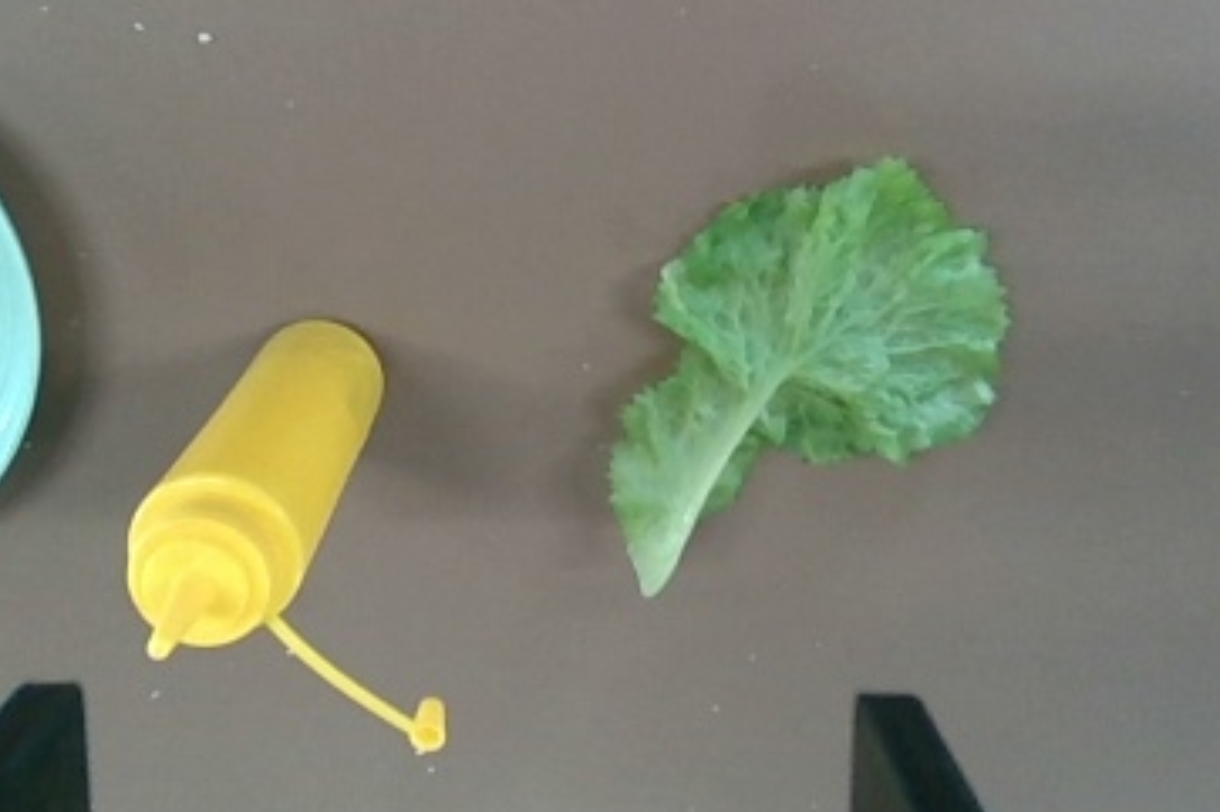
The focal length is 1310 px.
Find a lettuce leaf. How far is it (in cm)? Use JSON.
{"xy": [840, 311], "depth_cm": 45.2}
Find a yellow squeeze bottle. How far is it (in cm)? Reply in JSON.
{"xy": [227, 537], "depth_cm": 33.2}
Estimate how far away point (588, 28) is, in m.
0.44
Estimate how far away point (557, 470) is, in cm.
49.0
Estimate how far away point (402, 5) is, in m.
0.44
